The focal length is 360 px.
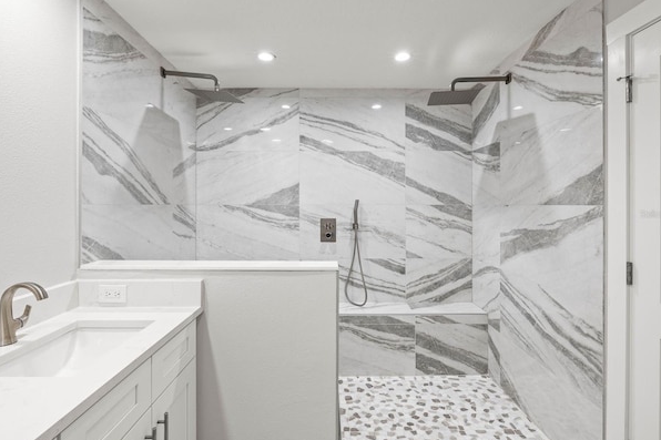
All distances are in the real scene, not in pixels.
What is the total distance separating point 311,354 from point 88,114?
1620 millimetres

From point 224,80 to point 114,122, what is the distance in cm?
128

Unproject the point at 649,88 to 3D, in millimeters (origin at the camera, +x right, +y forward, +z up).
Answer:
(1314, 1487, 545)

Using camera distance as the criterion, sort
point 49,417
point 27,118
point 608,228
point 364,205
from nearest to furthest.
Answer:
1. point 49,417
2. point 27,118
3. point 608,228
4. point 364,205

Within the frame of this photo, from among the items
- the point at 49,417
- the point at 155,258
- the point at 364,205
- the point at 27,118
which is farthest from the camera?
the point at 364,205

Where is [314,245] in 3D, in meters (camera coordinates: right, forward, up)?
(-0.15, 3.31, -0.23)

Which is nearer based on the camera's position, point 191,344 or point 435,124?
point 191,344

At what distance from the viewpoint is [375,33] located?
2.23m

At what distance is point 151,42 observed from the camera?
7.58 ft

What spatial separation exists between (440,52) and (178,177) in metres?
2.25

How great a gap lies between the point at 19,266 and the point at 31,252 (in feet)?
0.25

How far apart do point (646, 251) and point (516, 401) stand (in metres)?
1.51

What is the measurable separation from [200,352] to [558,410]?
6.53 feet

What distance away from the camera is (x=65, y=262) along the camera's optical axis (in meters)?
1.63

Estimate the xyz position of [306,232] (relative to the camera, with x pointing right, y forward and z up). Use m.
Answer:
(-0.22, 3.31, -0.11)

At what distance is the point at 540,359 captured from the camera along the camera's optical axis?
2.21 metres

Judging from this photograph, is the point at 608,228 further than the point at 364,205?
No

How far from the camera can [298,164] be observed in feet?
10.8

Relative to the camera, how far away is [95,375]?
1.01 m

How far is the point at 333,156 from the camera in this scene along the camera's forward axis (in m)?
3.30

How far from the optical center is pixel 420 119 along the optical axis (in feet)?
10.9

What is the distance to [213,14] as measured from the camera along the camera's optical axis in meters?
2.01
